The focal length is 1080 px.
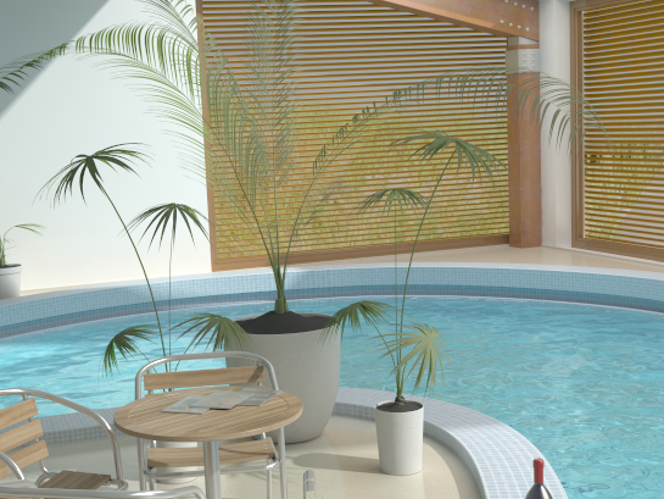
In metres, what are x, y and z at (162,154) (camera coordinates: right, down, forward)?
(-1.96, -1.10, 12.47)

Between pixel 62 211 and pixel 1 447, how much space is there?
818cm

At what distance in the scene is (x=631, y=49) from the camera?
42.1 ft

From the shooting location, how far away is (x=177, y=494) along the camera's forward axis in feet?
10.5

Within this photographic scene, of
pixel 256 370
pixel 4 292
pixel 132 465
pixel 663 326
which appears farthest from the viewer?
pixel 4 292

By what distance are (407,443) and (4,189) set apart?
7836mm

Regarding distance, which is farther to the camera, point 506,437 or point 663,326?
point 663,326

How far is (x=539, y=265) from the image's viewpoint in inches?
465

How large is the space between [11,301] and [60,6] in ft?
11.1

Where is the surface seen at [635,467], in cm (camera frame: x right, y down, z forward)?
(170, 122, 613)

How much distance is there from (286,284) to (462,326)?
2555mm

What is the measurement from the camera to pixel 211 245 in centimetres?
1296

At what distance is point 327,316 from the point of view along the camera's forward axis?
6.23 m

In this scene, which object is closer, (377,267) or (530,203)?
(377,267)

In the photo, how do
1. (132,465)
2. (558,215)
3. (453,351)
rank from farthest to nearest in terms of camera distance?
(558,215), (453,351), (132,465)

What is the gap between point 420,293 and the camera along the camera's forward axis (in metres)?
12.3

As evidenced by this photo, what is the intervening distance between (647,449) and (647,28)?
24.0 feet

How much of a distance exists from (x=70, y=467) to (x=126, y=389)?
2745 mm

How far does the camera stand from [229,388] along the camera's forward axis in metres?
4.27

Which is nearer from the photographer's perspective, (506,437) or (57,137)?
(506,437)

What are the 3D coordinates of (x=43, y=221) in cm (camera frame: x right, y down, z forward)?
(-326, -32, 1204)

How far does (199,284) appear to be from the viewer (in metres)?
12.0

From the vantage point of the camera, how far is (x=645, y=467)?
612 centimetres
